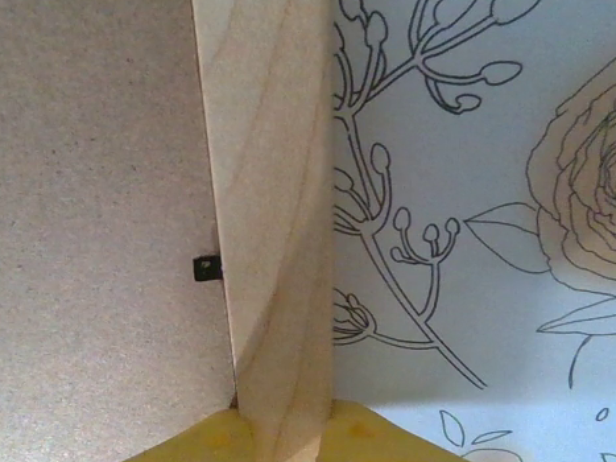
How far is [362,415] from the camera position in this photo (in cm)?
8.8

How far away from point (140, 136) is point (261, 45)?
0.081 ft

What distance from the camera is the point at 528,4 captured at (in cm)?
6.7

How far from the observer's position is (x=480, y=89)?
0.073 meters

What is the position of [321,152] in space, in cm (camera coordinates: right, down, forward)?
(0.2, -1.1, 7.6)

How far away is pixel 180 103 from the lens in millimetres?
78

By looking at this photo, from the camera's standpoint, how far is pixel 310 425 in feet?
0.269

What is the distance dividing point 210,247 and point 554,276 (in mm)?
57

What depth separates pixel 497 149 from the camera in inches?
3.01

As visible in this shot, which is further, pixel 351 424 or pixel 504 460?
pixel 504 460

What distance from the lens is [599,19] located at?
68 millimetres

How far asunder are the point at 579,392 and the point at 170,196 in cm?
8.1

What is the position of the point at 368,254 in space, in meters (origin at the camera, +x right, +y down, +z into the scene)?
(0.010, 0.004, 0.086)

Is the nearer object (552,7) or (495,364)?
(552,7)

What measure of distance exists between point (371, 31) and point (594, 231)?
4.6cm

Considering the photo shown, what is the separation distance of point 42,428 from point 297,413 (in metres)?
0.057

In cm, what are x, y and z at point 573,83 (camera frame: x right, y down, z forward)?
(3.6, -2.0, 7.1)

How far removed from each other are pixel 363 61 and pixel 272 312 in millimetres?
41

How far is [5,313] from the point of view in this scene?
9.4cm

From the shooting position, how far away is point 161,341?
3.77 inches

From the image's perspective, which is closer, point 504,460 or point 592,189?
point 592,189
